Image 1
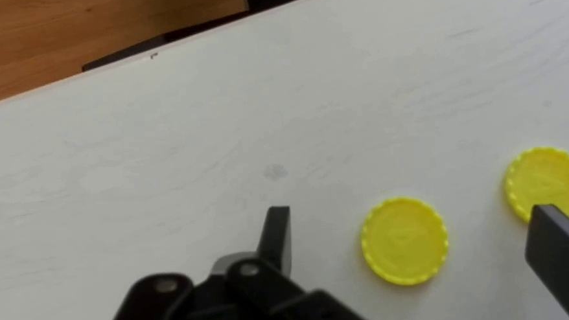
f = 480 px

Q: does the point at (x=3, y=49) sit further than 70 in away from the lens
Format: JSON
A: {"estimate": false}
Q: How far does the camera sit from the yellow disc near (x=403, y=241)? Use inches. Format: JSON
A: {"estimate_in": 6.9}
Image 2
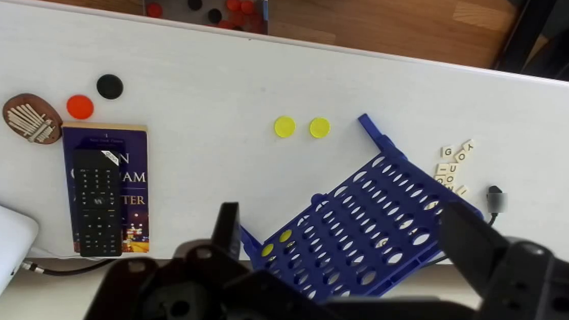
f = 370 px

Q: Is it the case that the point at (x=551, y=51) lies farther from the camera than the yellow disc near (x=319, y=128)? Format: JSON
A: {"estimate": true}
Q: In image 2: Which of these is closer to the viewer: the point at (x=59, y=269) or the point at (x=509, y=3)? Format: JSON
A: {"estimate": "point at (x=59, y=269)"}
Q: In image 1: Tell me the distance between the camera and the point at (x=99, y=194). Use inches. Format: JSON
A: {"estimate_in": 7.4}
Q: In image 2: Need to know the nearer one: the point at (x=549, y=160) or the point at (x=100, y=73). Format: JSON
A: {"estimate": "point at (x=100, y=73)"}
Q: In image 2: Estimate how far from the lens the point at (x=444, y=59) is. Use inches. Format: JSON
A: {"estimate_in": 50.1}
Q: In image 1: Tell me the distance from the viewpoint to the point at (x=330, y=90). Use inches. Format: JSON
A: {"estimate_in": 7.6}
